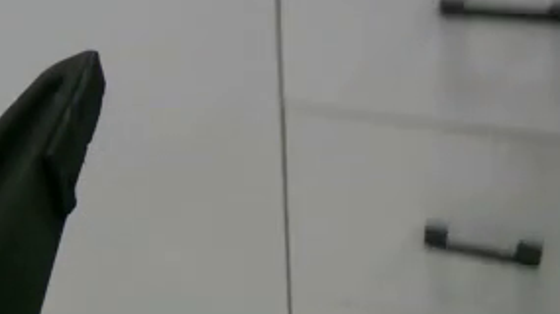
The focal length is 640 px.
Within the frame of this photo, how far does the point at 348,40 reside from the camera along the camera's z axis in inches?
21.01

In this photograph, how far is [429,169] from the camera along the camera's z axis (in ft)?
1.851

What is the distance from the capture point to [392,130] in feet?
1.832

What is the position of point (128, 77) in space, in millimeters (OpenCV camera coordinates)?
(-146, -78, 631)

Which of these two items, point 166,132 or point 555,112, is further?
point 166,132

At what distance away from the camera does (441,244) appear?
585mm

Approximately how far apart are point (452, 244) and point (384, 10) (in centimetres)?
22.2

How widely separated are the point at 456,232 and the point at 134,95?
1.094ft

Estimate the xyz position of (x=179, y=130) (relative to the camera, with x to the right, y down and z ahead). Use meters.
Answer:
(-0.097, -0.026, 0.637)

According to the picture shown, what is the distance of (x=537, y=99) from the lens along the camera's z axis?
503 millimetres

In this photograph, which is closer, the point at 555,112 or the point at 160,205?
the point at 555,112

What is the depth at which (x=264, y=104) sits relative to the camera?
0.591 m

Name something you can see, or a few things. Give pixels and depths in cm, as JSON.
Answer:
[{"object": "black drawer handle", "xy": [509, 10], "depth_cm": 46.7}]

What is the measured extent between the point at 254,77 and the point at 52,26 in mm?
215

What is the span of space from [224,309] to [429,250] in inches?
9.75

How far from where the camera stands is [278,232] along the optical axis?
0.653 metres

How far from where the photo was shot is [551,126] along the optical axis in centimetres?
51.0

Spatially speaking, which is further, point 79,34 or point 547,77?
point 79,34
